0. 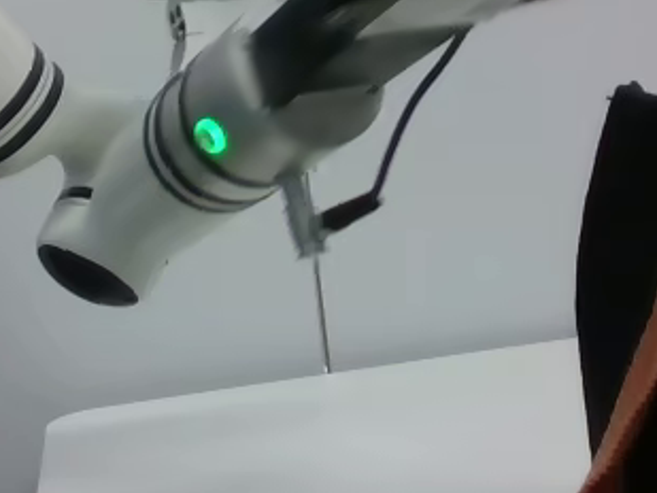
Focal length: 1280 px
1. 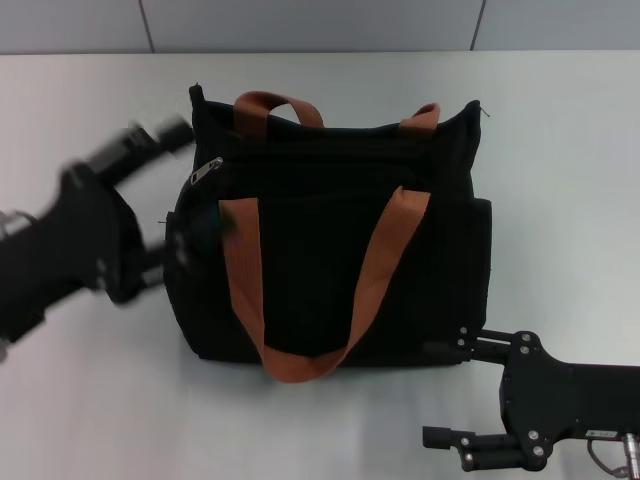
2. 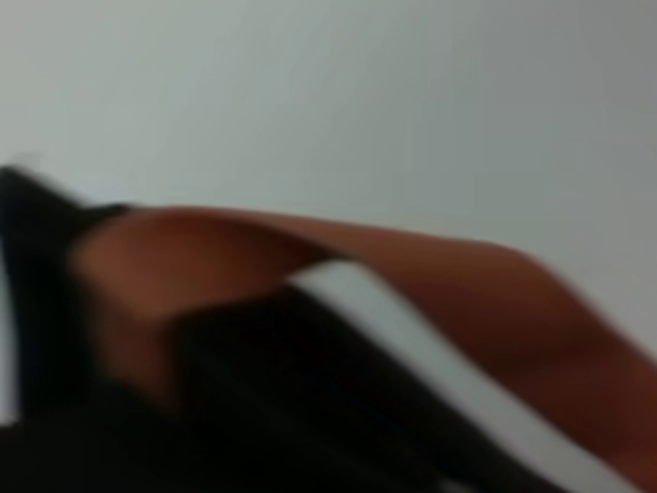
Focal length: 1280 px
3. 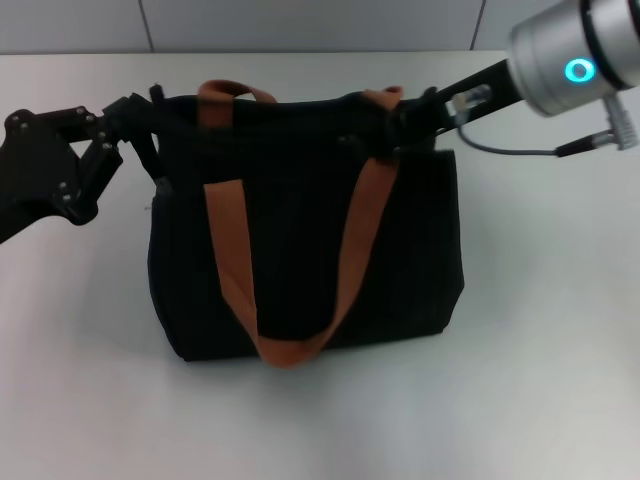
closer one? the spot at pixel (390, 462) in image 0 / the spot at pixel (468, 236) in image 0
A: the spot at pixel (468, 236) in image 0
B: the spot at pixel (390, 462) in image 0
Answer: B: the spot at pixel (390, 462) in image 0
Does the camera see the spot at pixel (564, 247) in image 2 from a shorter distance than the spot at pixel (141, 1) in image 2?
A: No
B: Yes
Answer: B: Yes
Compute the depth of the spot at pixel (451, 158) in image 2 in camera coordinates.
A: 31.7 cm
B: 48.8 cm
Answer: B: 48.8 cm
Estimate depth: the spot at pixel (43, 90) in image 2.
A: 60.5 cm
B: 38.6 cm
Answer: A: 60.5 cm
